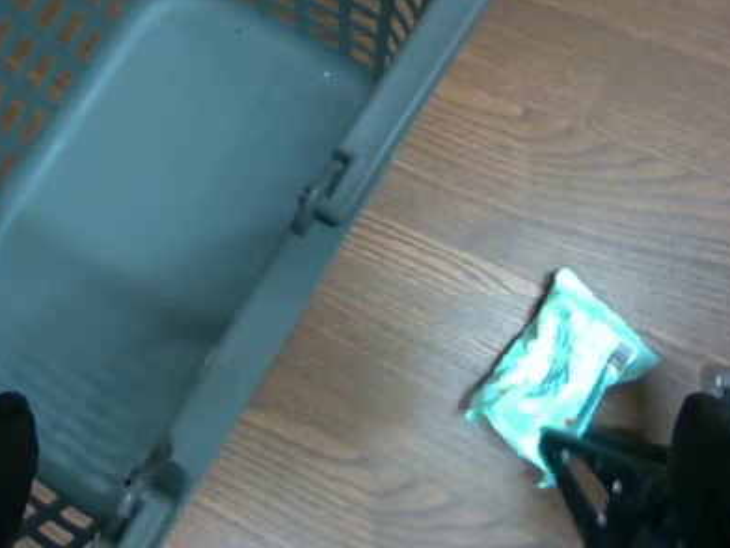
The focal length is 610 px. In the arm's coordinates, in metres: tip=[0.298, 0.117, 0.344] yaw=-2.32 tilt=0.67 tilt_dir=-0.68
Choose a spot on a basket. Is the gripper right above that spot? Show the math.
Basket: pixel (92, 73)
Going straight down, the gripper lands at: (365, 361)
Gap right in the image ≈ -0.212 m
Gap up in the image ≈ 0.214 m
Image right, in the arm's axes = (cos(yaw), sin(yaw)) = (cos(-2.32), sin(-2.32)) = (-0.681, -0.732)
Image up, in the arm's axes = (-sin(yaw), cos(yaw)) = (0.732, -0.681)
Move = gap right × image right + gap up × image up = -0.212 × (-0.681, -0.732) + 0.214 × (0.732, -0.681) = (0.301, 0.009) m
Goal = tip + move = (0.298, 0.117) + (0.301, 0.009) = (0.599, 0.126) m
Length of the move = √(0.301² + 0.009²) = 0.301 m
Lined up (within 0.02 m)? 0.301 ≥ 0.02, so no
